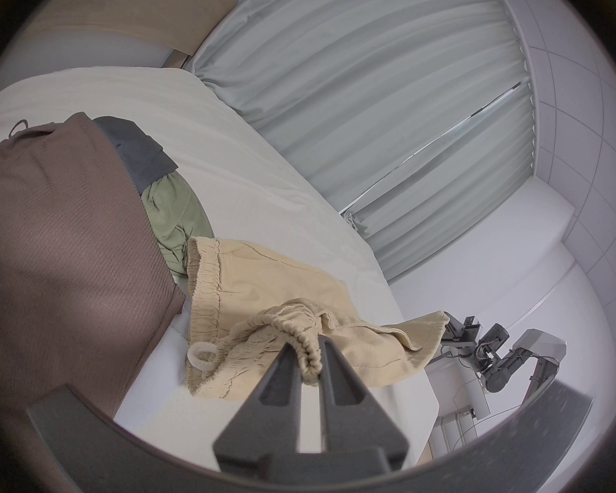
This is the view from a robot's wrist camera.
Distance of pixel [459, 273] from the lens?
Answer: Maybe 165 centimetres.
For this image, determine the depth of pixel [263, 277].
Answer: Pixel [263, 277] sits about 25 centimetres away.
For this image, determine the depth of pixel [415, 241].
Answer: About 170 centimetres from the camera.
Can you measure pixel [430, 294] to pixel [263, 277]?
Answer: Estimated: 221 centimetres.
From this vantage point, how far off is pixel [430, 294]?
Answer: It's roughly 178 centimetres from the lens.
